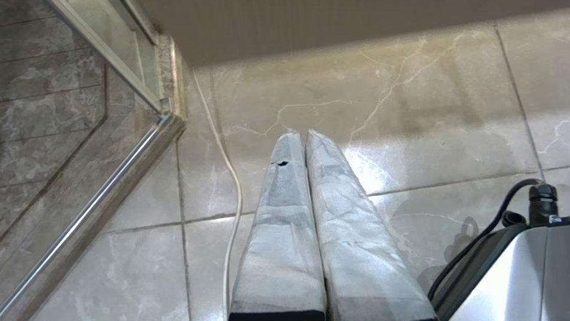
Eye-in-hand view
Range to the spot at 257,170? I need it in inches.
Approximately 25.0 in.

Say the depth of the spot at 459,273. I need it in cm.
Estimated at 40.1 cm.

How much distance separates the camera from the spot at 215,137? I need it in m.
About 0.650 m from the camera.

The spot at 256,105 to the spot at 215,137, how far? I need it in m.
I'd say 0.090 m.

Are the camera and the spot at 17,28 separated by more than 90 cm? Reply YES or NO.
NO

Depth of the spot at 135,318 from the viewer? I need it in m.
Looks like 0.556 m.

